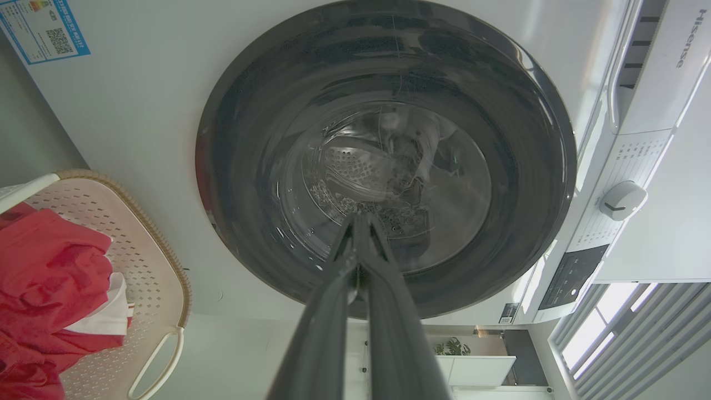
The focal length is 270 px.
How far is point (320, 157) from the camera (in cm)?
37.4
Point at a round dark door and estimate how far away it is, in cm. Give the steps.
Pixel: (250, 139)
Edge pixels: (198, 130), (574, 178)
Span in the image = √((574 − 198)² + (178 − 130)²) = 379 px
Physical span ≈ 43.8 cm
Depth = focal length × physical span / span in the image = 270 × 43.8 / 379 = 31.2 cm
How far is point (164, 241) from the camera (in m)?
0.405
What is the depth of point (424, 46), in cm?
25.3
